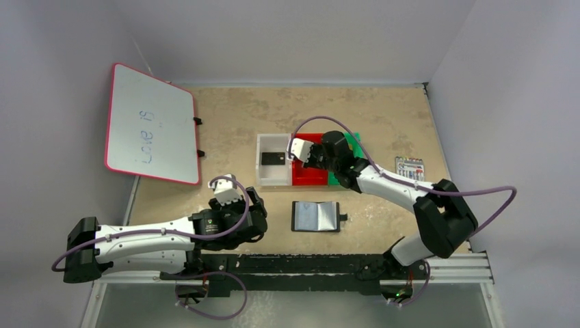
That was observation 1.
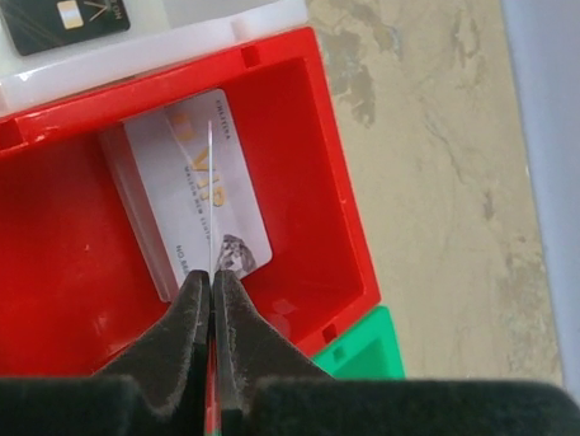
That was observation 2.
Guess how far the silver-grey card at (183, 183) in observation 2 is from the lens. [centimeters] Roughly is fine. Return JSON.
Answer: {"answer_cm": 24}
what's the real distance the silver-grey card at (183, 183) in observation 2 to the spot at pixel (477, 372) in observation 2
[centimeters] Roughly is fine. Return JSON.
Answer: {"answer_cm": 32}
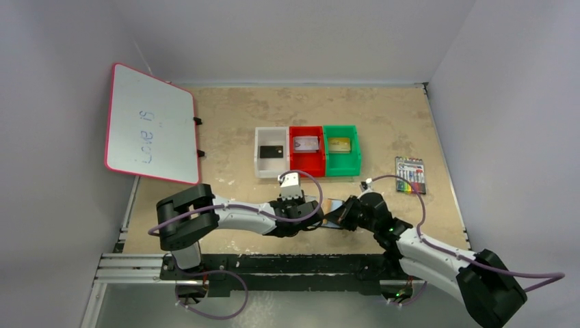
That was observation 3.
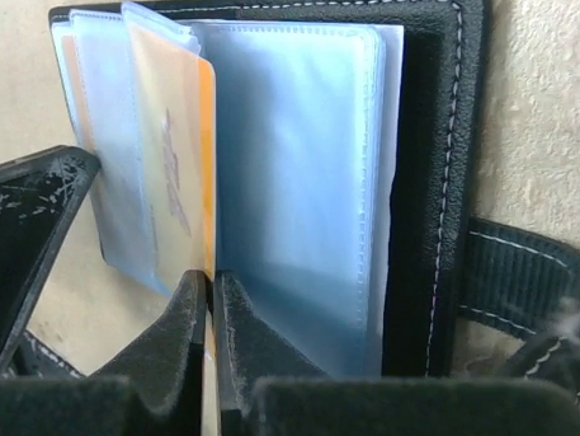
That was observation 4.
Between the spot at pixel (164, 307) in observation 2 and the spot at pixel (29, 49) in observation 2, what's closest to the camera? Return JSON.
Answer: {"answer": "spot at pixel (29, 49) in observation 2"}
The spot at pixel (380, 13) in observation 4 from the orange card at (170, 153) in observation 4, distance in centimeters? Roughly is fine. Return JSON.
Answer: {"answer_cm": 7}
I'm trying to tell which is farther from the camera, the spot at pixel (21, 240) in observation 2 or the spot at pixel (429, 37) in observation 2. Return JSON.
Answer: {"answer": "spot at pixel (429, 37) in observation 2"}
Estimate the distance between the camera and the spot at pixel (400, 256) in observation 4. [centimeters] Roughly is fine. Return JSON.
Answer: {"answer_cm": 12}
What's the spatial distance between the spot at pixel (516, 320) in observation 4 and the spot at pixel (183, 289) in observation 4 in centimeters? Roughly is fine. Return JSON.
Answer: {"answer_cm": 7}
